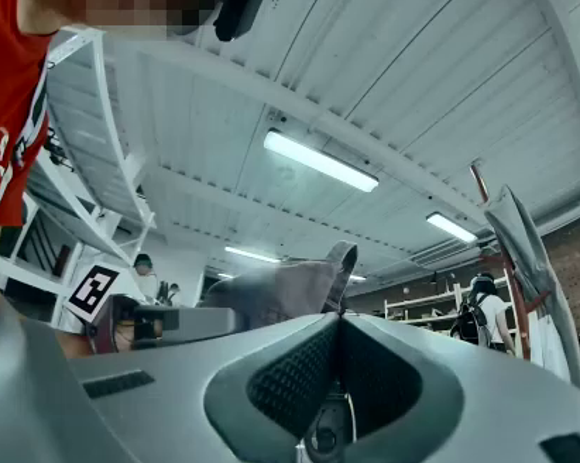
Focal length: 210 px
(1) Compared with pixel (282, 315), is pixel (216, 155) farther from the camera?
Solution: Yes.
(2) Say whether pixel (433, 242) sits closer to the lens than pixel (322, 100) does.
Solution: No.
(3) Any idea how far pixel (282, 315) is from pixel (433, 242), in cm?
Solution: 442 centimeters.
(4) Check whether the distance from the camera to pixel (394, 277) exceeds 1000 centimeters.
Solution: No.
